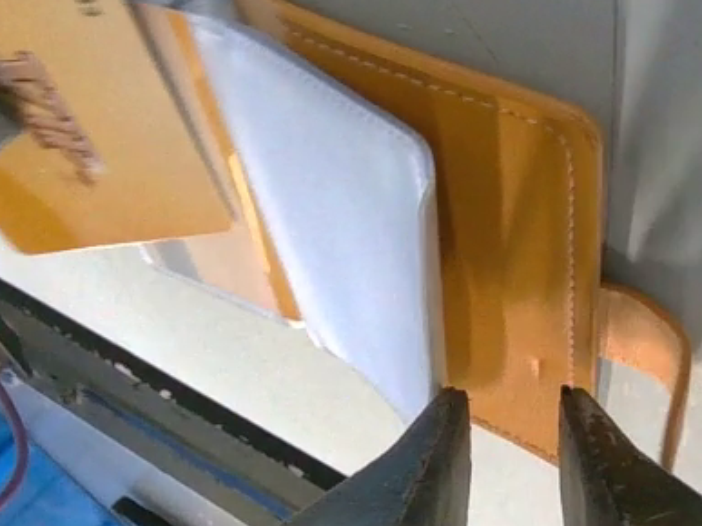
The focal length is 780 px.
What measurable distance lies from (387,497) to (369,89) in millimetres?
77

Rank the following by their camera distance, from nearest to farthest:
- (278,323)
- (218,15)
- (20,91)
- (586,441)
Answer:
(586,441)
(218,15)
(20,91)
(278,323)

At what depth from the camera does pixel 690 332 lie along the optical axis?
131 mm

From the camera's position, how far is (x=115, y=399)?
1.429 feet

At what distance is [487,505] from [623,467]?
0.502 ft

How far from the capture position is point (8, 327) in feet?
1.520

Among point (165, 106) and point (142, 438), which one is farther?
point (142, 438)

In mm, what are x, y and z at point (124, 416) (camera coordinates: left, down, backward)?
(117, 82, -441)

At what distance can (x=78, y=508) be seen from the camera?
77.0cm

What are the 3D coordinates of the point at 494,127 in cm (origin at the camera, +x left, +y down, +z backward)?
(-2.4, -2.2, -12.8)

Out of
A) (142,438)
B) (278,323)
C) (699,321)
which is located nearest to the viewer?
(699,321)

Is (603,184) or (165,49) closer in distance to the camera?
(603,184)

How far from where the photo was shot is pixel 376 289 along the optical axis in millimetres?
166

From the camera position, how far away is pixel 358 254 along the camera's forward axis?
0.164 meters

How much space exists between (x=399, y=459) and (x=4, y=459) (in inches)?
27.38

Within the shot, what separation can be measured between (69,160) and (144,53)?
0.034 m

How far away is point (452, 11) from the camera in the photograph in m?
0.121

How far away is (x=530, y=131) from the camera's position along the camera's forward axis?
0.123 m

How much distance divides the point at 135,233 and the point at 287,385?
0.098 m

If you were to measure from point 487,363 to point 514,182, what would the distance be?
5.4cm

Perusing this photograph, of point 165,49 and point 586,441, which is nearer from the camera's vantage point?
point 586,441

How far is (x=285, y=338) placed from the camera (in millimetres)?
248

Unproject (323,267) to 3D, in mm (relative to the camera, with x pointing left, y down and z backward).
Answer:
(5, 1, -178)
